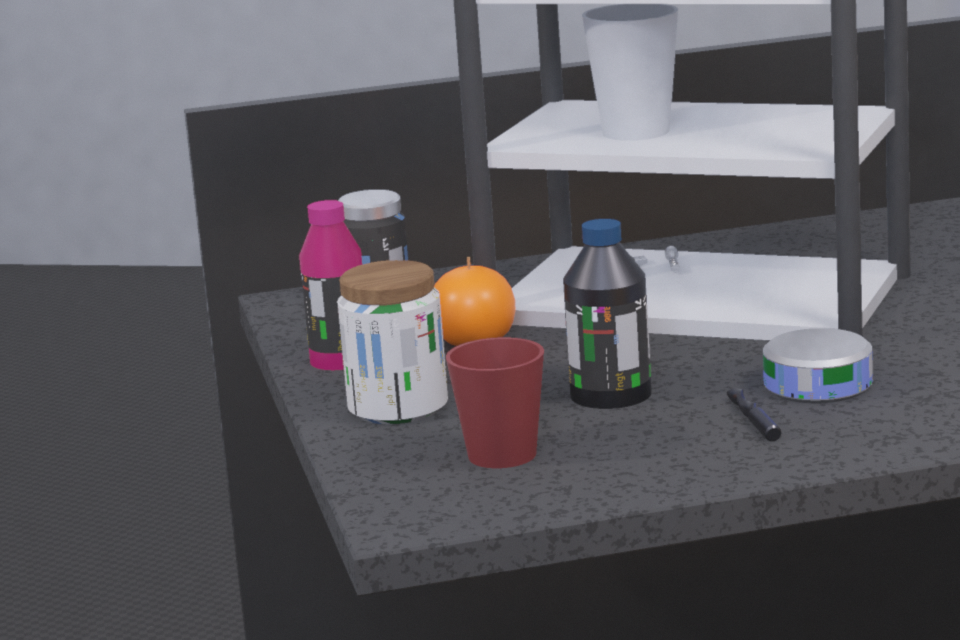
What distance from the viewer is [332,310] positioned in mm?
1875

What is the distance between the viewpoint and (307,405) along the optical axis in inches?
71.48

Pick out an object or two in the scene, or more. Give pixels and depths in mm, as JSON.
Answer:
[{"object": "bolt", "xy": [672, 258], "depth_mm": 2045}]

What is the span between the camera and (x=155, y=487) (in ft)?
13.620

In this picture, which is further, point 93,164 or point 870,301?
point 93,164

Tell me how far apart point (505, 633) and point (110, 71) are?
3.136 metres

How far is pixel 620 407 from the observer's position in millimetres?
1759

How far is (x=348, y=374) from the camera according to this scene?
176.4 centimetres

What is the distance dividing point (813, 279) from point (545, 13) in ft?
1.142

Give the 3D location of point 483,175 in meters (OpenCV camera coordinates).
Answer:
(0.003, -0.124, 1.930)

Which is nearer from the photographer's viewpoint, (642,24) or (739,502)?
(739,502)

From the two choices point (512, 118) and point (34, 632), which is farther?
point (34, 632)

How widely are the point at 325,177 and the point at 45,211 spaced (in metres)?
3.347

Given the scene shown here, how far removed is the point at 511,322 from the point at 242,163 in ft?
1.719

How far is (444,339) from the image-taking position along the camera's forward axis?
1911 millimetres

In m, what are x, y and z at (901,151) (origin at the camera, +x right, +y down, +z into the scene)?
(0.371, -0.148, 1.979)

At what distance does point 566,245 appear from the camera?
6.998 feet

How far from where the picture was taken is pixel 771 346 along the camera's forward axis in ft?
5.791
